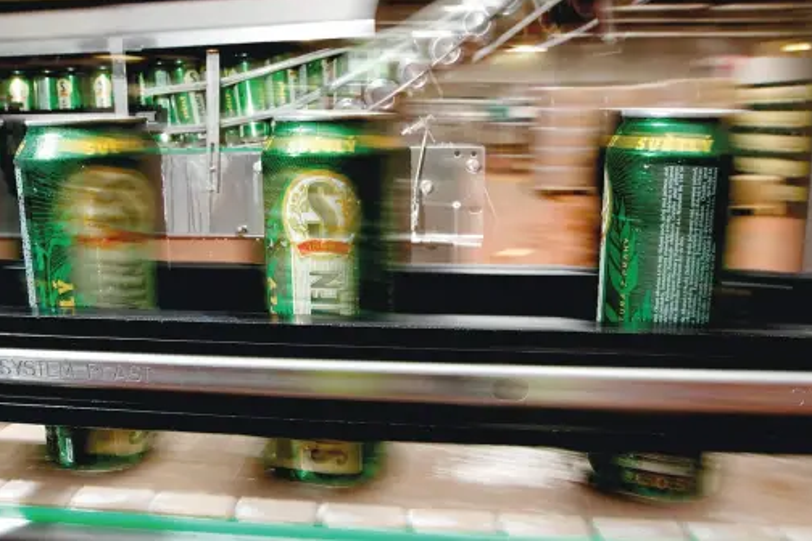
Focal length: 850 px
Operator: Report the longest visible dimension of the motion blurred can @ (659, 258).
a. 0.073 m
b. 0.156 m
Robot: b
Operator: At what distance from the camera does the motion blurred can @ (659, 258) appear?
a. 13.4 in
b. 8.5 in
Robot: a
